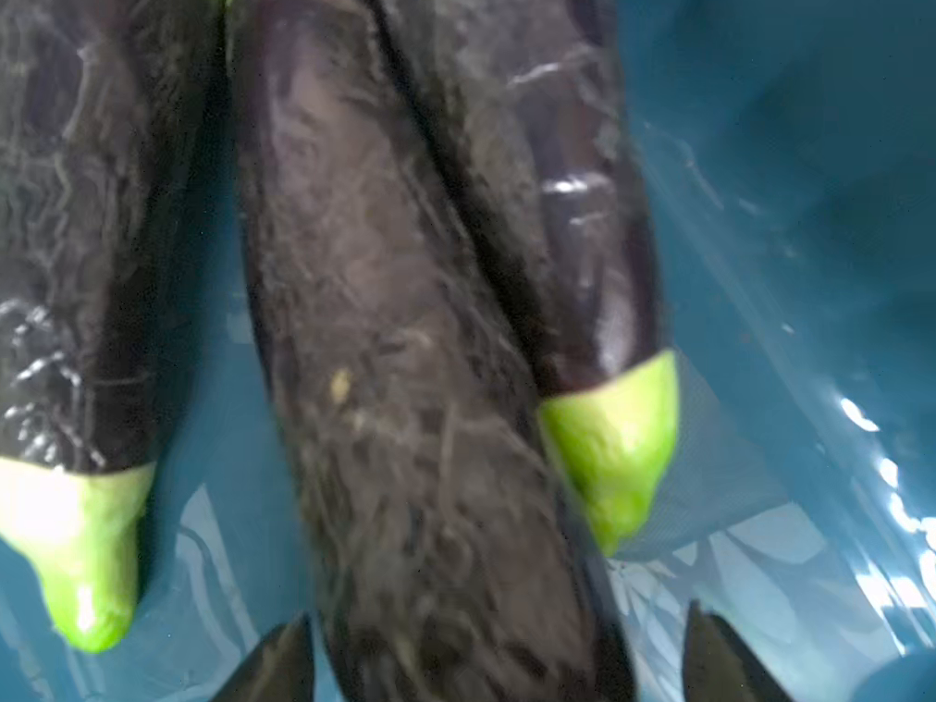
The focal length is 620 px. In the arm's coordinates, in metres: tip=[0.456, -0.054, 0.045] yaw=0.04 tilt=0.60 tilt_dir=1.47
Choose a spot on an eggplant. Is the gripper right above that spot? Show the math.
Eggplant: pixel (471, 623)
Where the gripper would land: (498, 659)
Offset right in the image ≈ -0.006 m
Offset up in the image ≈ 0.012 m
Image right, in the arm's axes = (cos(yaw), sin(yaw)) = (cos(0.04), sin(0.04)) = (0.999, 0.040)
Image up, in the arm's axes = (-sin(yaw), cos(yaw)) = (-0.040, 0.999)
Move = offset right · image right + offset up · image up = -0.006 · (0.999, 0.040) + 0.012 · (-0.040, 0.999) = (-0.006, 0.012) m
Target = tip + move = (0.456, -0.054) + (-0.006, 0.012) = (0.450, -0.042) m
Distance to move = √((-0.006)² + 0.012²) = 0.013 m
Lined up (within 0.02 m)? 0.013 < 0.02, so yes
